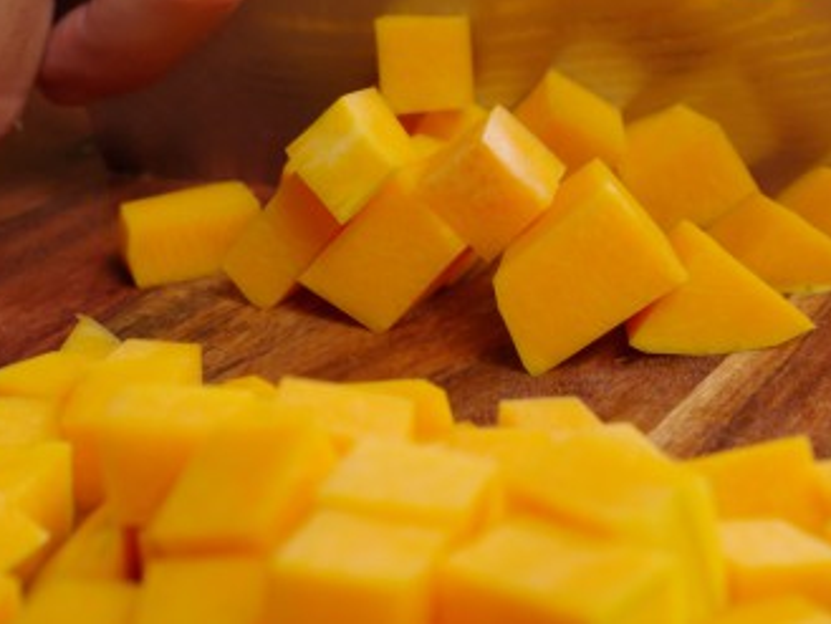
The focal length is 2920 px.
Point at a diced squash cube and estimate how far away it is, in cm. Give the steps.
Pixel: (582, 269)
Edges: (519, 354), (637, 203)
Size in pixels = √((637 - 519)² + (354 - 203)²) = 192 px
Actual size ≈ 3.0 cm
Depth = focal length · actual size / size in pixels = 2920 · 3.0 / 192 = 45.6 cm
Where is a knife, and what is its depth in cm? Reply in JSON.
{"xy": [622, 51], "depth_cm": 49.5}
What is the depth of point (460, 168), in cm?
45.7
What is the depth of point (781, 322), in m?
0.458
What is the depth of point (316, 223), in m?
0.477
